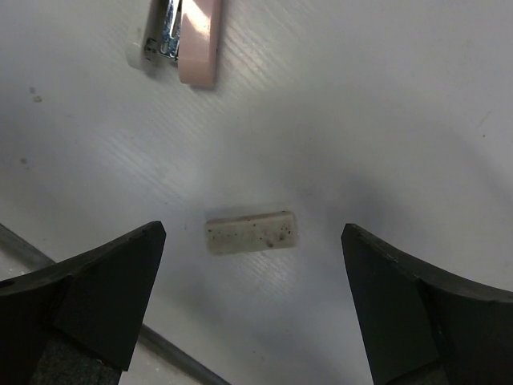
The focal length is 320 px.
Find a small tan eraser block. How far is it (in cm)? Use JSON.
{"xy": [264, 232], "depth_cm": 18.7}
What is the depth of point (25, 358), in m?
0.067
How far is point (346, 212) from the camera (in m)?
0.193
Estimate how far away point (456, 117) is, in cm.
17.8
